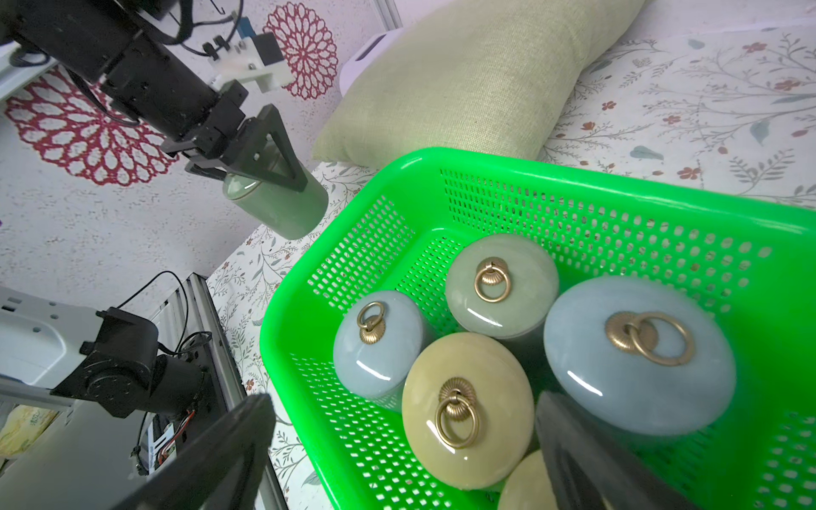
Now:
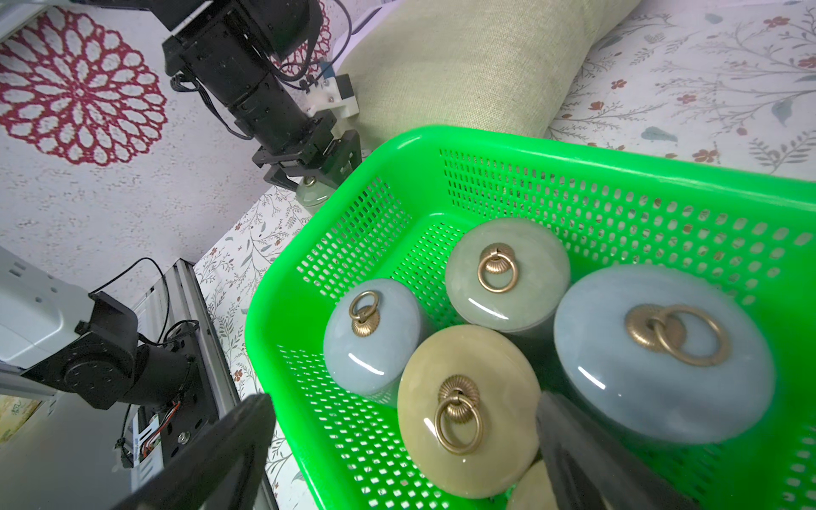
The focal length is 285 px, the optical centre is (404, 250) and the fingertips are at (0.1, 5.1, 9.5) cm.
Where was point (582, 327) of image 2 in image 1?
[568, 333]
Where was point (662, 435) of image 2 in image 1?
[642, 430]
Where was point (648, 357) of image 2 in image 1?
[624, 358]
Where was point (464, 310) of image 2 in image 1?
[462, 319]
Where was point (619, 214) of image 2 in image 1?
[605, 229]
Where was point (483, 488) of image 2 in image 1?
[479, 479]
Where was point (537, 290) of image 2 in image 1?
[529, 300]
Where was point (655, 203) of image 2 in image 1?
[636, 219]
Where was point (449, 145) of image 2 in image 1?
[448, 166]
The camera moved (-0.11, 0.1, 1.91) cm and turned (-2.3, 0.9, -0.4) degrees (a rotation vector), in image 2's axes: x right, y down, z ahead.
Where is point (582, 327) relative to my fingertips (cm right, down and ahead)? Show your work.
Same point in image 1: (568, 333)
Lens distortion: small
Without the rotation = (568, 333) rotated by (2.3, -0.9, 0.4) degrees = (560, 321)
Shift in x = 560 - 582 = -22 px
Pixels from centre = 560 - 404 = 156 px
Depth = (focal length · move right - pixels from centre · move ahead) / shift = (285 · (-0.11) - 156 · 1.91) / (-22) = (-31.35 - 297.96) / (-22) = -329.31 / (-22) = 15.0 cm
Right of the camera ≈ 9.3 cm
Down from the camera ≈ 3.8 cm
Offset = (right, down, depth) - fingertips = (9.3, 3.8, 15.0) - (0.1, 5.1, 9.5) = (9.2, -1.3, 5.5) cm
Between the fingers? no
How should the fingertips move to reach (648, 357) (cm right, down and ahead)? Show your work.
Same point in image 1: (624, 358)
Lens distortion: small
Without the rotation = (624, 358) rotated by (2.3, -0.9, 0.4) degrees = (613, 345)
Shift in x = 613 - 648 = -35 px
Pixels from centre = 613 - 404 = 209 px
Depth = (focal length · move right - pixels from centre · move ahead) / shift = (285 · (-0.11) - 209 · 1.91) / (-35) = (-31.35 - 399.19) / (-35) = -430.54 / (-35) = 12.3 cm
Right of the camera ≈ 10.5 cm
Down from the camera ≈ 4.3 cm
Offset = (right, down, depth) - fingertips = (10.5, 4.3, 12.3) - (0.1, 5.1, 9.5) = (10.4, -0.8, 2.8) cm
Between the fingers? no
